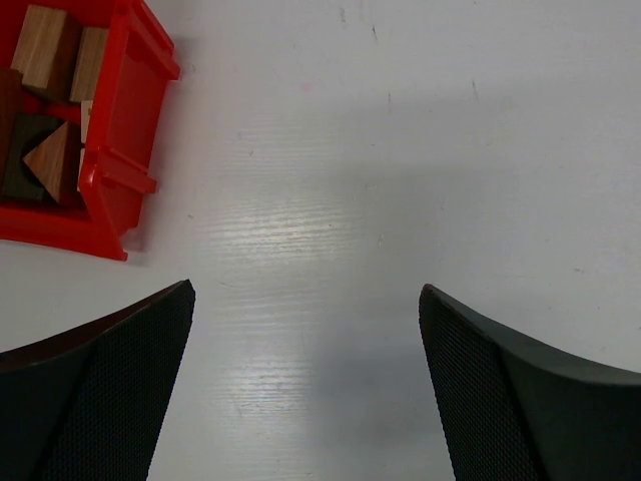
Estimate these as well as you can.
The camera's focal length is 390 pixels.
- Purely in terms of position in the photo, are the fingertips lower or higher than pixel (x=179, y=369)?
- Higher.
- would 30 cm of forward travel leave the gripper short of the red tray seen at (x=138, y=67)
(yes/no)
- No.
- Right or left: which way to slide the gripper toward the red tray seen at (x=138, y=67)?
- Left.
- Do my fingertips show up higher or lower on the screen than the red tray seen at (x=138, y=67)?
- Lower.
